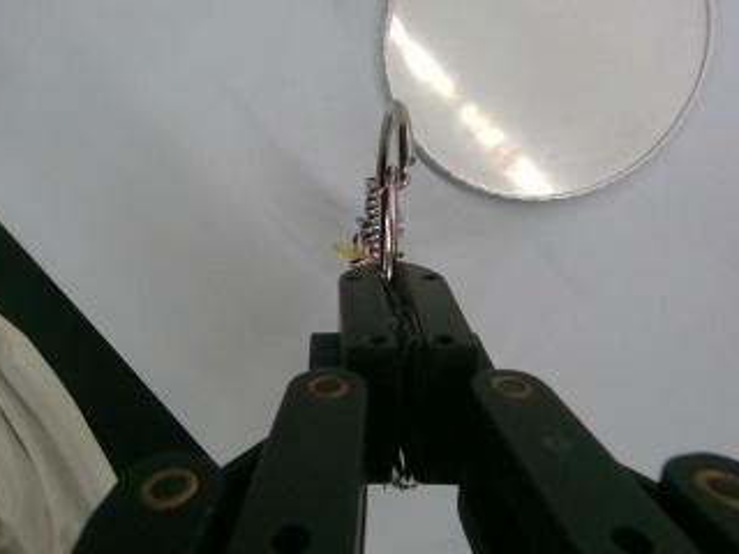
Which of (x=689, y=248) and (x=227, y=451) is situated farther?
(x=227, y=451)

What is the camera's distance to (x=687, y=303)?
0.30m

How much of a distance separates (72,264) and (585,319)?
1.051 ft

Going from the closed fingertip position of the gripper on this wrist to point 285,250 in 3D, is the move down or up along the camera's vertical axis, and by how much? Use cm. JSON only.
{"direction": "up", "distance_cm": 2.3}

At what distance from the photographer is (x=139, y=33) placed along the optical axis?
11.55 inches

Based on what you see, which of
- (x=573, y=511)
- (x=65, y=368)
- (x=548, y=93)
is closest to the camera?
(x=573, y=511)

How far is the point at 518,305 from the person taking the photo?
30.2cm

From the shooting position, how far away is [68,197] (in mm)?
309

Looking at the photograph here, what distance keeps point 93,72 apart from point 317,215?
16.4cm

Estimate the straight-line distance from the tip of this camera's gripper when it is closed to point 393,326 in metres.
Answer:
0.02

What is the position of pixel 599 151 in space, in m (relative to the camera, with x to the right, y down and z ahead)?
(0.125, -0.069, 0.278)

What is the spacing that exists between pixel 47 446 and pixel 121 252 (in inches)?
7.24

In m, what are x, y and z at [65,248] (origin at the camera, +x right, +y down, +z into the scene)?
(-0.196, -0.019, 0.313)

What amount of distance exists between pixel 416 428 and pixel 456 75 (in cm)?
23.8

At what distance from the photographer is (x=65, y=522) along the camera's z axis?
1.205 feet

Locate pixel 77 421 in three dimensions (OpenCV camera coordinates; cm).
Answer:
(-23.1, 11.4, 38.3)

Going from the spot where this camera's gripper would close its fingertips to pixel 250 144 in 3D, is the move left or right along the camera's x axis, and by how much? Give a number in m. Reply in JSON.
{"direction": "left", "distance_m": 0.075}

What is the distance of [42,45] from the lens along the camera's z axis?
29.7 centimetres

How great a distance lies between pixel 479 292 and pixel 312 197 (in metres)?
0.11

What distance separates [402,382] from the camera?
87 mm

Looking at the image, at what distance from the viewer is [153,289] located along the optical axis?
313 mm

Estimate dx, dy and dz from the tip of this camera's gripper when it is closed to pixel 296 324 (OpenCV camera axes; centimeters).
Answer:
(-4.9, 2.3, 19.8)

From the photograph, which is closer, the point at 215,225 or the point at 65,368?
the point at 215,225

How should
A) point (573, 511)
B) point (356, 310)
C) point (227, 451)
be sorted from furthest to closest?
point (227, 451) > point (356, 310) > point (573, 511)

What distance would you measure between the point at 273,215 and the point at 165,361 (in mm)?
119

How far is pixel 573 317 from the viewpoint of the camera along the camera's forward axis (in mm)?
302

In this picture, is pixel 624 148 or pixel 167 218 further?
pixel 167 218
